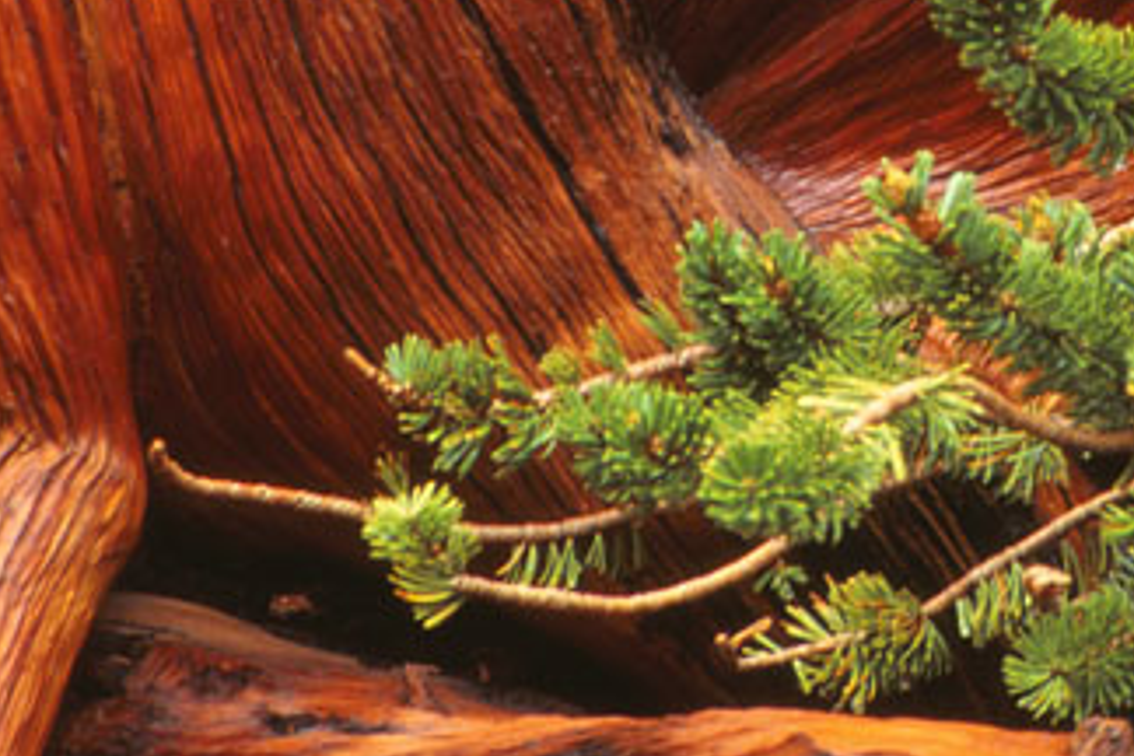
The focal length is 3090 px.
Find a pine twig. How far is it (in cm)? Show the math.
Location: (358, 509)
Endpoints: (148, 467), (652, 516)
Span in the image = √((652 − 148)² + (516 − 467)²) = 506 px
Actual span ≈ 14.5 cm
Distance from the camera = focal length × actual span ÷ span in the image = 3090 × 14.5 ÷ 506 = 88.5 cm
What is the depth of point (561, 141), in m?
1.00
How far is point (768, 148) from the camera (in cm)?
108.1
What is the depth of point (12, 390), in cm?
90.7
